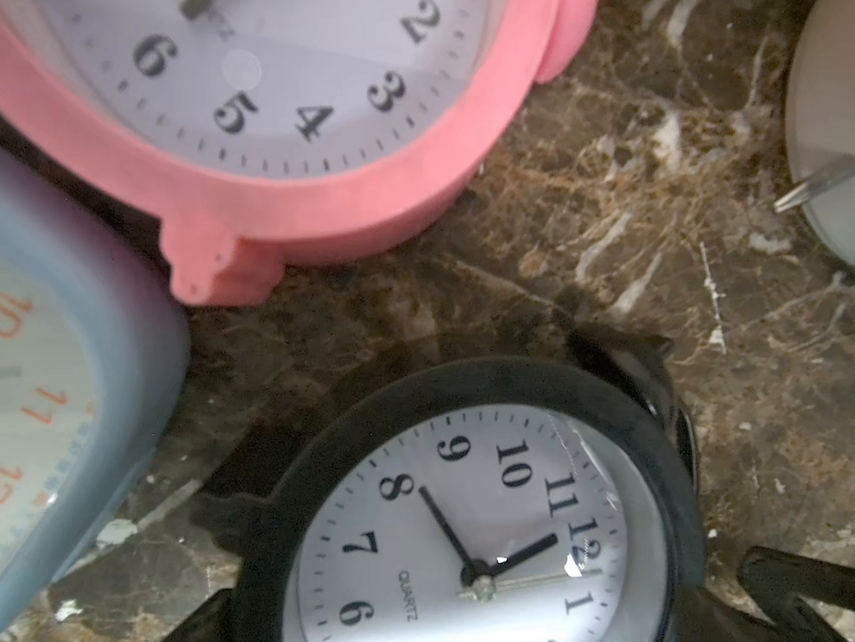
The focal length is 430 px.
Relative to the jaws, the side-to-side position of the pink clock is 3.2 cm to the left.
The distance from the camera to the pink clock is 8.4 cm.
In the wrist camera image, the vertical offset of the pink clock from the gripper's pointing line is 9.1 cm up.
